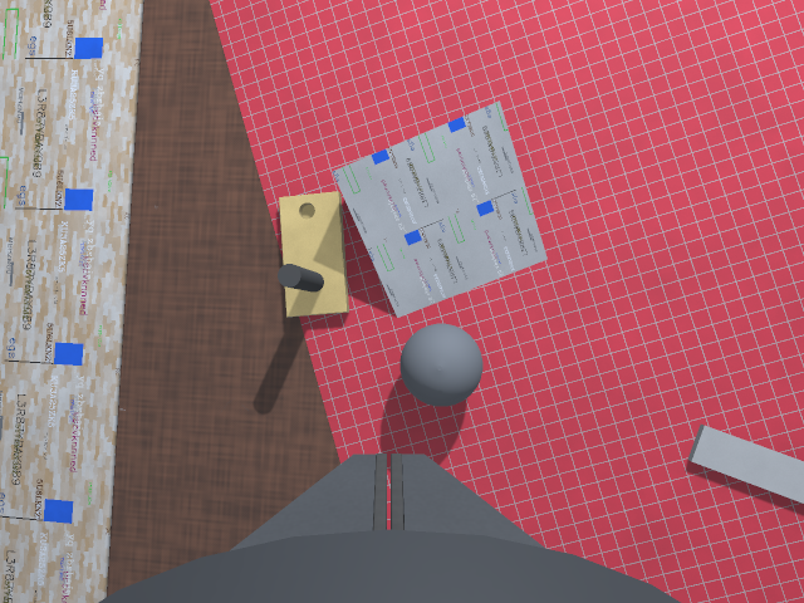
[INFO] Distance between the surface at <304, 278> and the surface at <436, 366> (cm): 10
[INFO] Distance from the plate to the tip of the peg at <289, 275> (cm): 6
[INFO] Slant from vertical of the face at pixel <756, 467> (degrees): 90
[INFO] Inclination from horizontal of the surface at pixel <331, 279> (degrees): 1
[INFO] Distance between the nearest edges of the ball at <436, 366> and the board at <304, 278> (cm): 5
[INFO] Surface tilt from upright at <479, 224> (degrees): 63
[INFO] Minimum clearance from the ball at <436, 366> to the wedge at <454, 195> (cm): 2
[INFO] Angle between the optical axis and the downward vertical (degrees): 6
